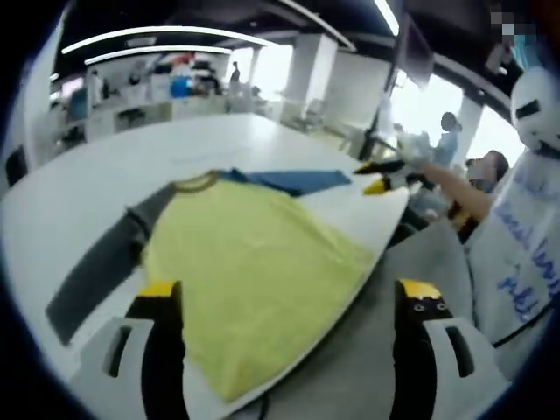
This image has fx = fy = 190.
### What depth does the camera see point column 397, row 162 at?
36.6 centimetres.

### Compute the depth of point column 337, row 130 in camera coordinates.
490.1 centimetres.

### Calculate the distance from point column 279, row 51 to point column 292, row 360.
598.0 centimetres.

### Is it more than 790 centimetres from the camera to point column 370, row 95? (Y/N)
N.

